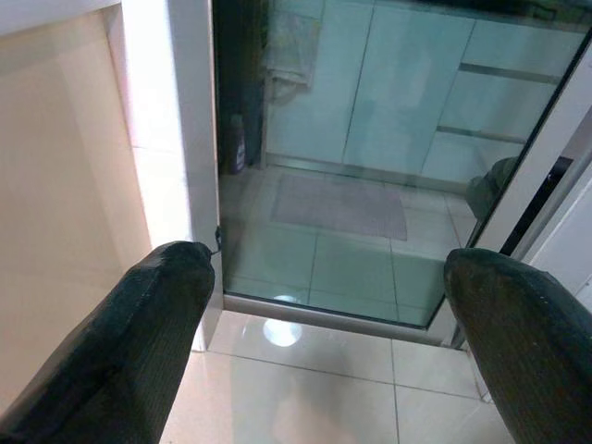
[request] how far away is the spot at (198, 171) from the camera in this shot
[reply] 66.2 cm.
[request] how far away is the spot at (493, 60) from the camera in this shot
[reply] 64.8 cm.
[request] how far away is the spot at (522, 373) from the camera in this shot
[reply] 6.9 cm.
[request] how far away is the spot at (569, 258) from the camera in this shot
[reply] 74.0 cm.
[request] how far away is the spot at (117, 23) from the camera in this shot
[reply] 46.1 cm.
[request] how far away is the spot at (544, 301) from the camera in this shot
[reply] 6.8 cm.
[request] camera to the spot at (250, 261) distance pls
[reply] 103.1 cm.
